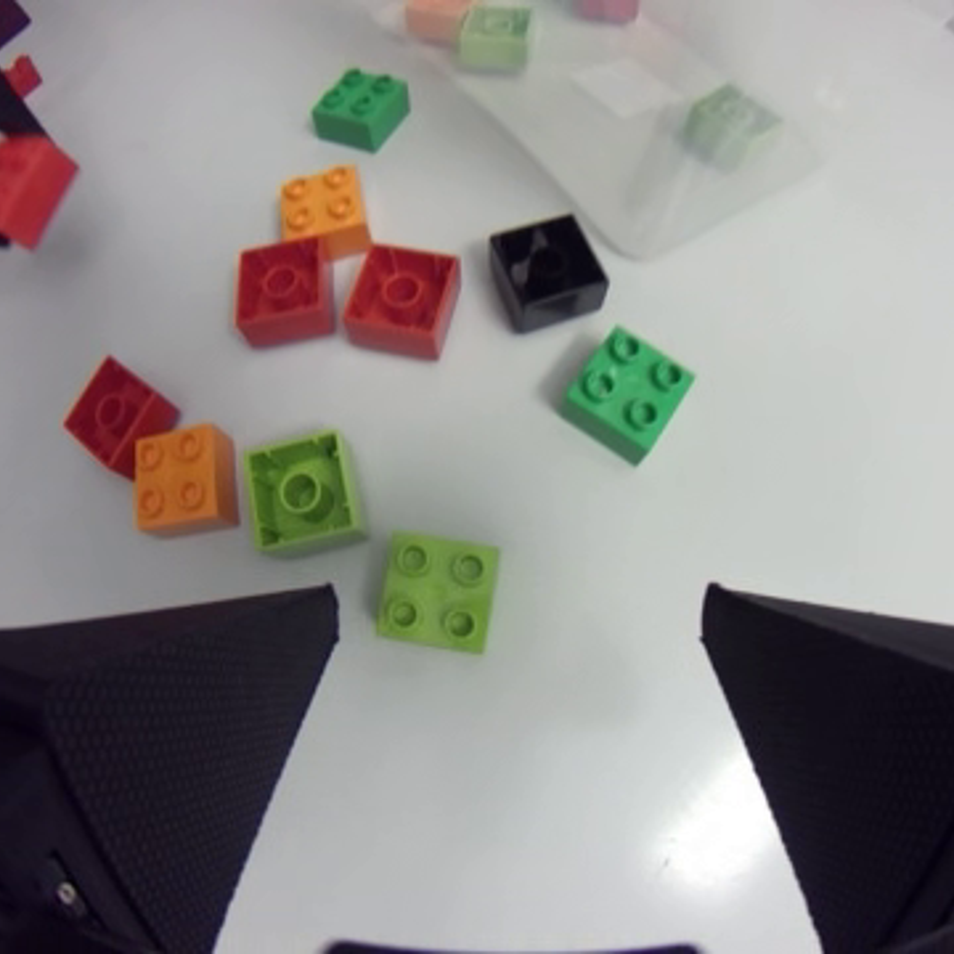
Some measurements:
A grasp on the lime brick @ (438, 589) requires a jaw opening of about 32 mm.
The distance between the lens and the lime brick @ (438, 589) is 166 mm.
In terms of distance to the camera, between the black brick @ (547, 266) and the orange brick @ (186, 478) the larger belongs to the black brick.
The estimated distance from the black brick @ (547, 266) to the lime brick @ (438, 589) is 112 mm.
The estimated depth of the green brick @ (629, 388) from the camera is 188 mm.
